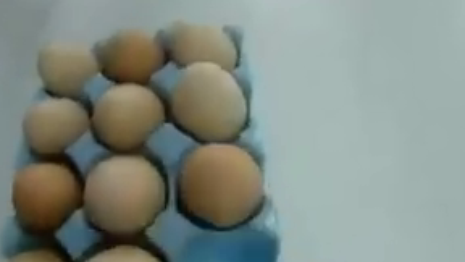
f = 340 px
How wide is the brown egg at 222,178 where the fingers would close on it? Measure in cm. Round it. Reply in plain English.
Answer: To fit around the brown egg at 222,178, the fingers should spread 4 centimeters.
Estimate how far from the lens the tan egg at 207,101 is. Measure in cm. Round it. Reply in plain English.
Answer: The tan egg at 207,101 sits 17 centimeters from the camera.
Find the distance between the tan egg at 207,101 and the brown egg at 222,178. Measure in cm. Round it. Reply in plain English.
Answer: The estimated distance from the brown egg at 222,178 to the tan egg at 207,101 is 5 centimeters.
